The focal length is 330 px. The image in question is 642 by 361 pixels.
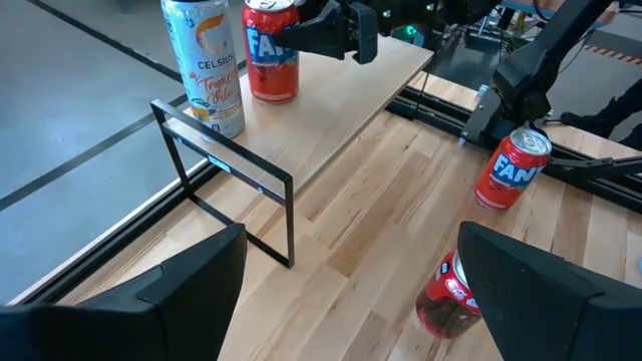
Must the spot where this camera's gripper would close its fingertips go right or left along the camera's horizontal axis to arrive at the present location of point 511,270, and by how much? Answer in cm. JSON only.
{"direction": "right", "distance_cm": 3.6}

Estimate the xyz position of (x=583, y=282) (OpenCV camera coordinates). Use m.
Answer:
(0.052, 0.020, 0.064)

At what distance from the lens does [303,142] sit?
38.7 cm

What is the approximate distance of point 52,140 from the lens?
1.801 meters

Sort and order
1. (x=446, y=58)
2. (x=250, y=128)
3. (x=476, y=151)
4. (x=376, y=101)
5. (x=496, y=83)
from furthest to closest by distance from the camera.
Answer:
(x=446, y=58), (x=476, y=151), (x=496, y=83), (x=376, y=101), (x=250, y=128)

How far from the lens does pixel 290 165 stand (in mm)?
361

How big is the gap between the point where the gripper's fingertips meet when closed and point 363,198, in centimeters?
42.3

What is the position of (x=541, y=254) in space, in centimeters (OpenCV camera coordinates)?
(5.3, 1.7, 7.9)

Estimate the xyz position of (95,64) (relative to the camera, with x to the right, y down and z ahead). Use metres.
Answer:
(-1.642, -0.853, 2.315)

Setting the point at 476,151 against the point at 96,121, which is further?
the point at 96,121

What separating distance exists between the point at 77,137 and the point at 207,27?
6.646 feet

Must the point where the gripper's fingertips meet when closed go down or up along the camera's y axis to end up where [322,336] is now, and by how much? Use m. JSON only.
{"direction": "down", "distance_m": 0.164}

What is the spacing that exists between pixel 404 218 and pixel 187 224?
0.328m

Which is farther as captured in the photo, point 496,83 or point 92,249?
point 496,83

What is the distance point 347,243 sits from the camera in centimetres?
47.2

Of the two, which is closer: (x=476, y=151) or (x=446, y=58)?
(x=476, y=151)

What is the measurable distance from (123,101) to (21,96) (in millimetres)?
630

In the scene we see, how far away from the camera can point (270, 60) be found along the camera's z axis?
14.75 inches

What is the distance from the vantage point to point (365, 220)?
500 millimetres

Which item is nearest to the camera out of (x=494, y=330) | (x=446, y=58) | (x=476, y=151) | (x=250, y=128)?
(x=494, y=330)

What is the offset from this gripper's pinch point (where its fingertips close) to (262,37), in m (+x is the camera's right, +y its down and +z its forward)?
(-0.078, -0.179, 0.246)

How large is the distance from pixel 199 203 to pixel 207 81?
0.237 meters

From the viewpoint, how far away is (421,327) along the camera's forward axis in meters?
0.399

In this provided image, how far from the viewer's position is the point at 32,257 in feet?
4.463

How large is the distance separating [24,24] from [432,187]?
3.598 m

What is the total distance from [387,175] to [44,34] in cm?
326.6

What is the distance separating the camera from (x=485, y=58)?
2334 millimetres
